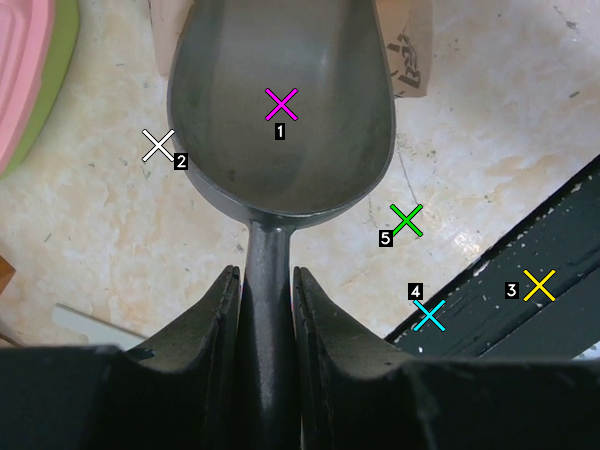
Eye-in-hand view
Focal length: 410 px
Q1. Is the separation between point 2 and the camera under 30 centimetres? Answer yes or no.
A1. No.

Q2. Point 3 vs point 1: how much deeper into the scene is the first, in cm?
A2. 19.6

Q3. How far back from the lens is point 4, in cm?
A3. 38.9

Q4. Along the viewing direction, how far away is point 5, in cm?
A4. 36.6

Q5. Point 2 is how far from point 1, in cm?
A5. 25.3

